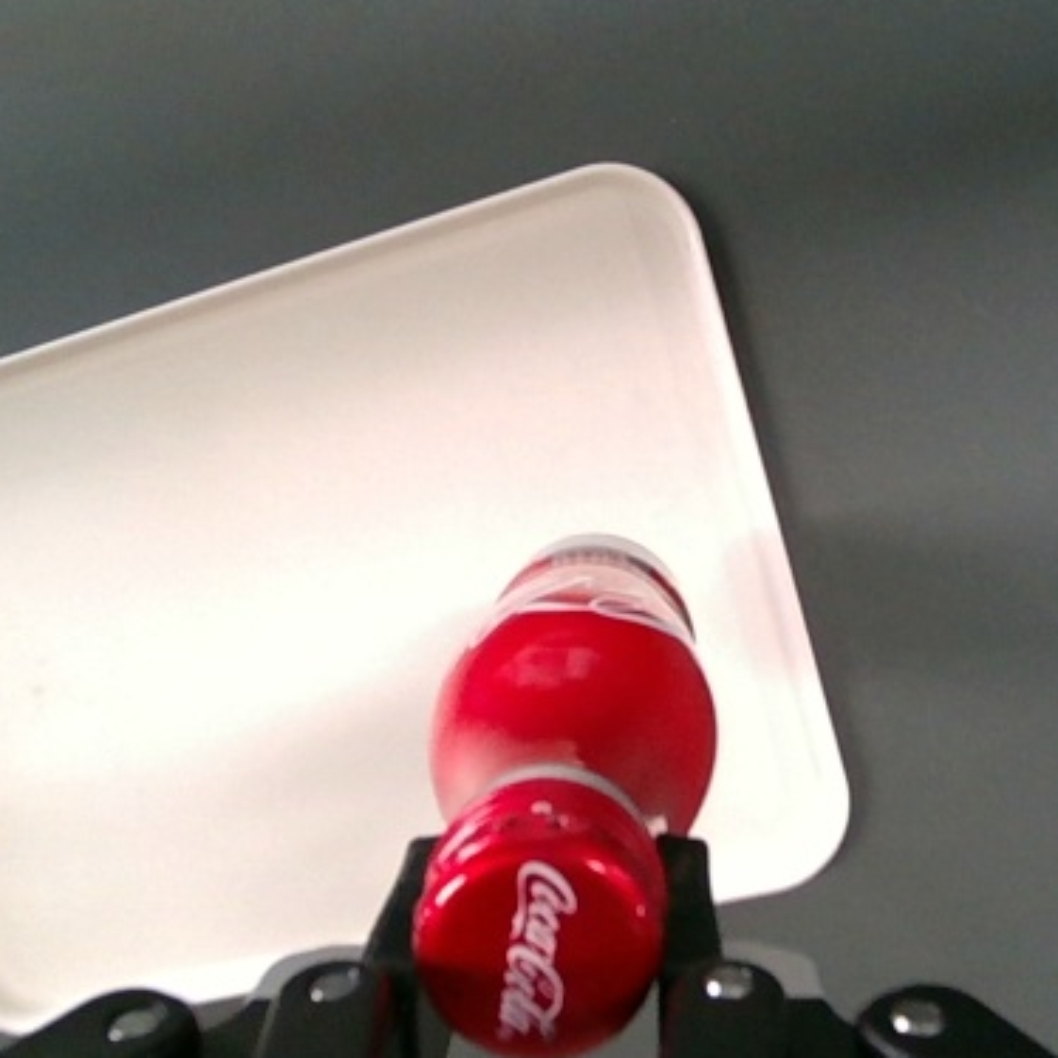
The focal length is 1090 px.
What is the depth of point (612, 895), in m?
0.117
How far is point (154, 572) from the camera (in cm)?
41.8
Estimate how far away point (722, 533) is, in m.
0.388
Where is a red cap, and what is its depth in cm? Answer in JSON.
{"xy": [547, 898], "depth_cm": 11.6}
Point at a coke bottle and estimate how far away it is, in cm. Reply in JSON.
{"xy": [572, 734], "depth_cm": 15.9}
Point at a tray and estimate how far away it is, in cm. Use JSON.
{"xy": [162, 564], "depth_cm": 41.7}
